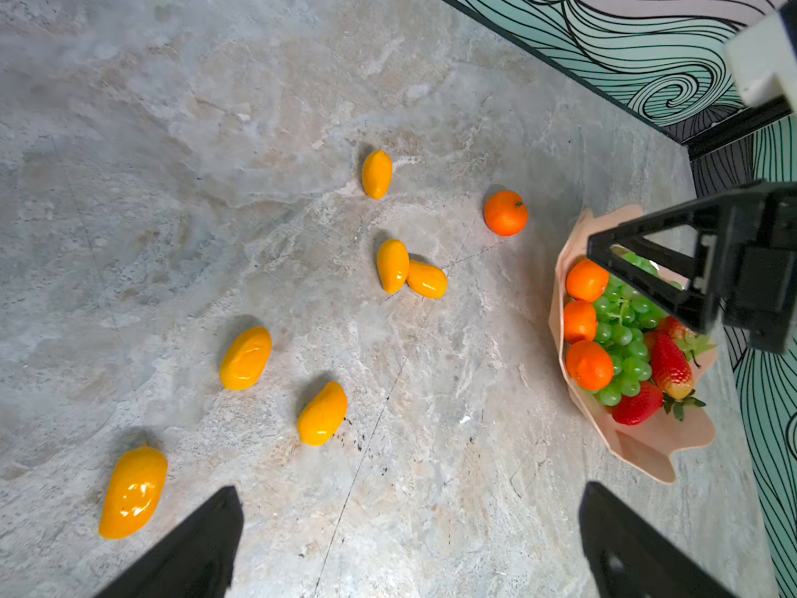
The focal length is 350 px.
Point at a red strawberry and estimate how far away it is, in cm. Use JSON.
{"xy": [636, 408], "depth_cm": 33.6}
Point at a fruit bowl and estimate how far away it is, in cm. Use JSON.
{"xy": [646, 443], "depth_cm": 34.2}
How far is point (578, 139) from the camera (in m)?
0.47
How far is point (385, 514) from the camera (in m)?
0.25
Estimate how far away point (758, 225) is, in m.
0.16
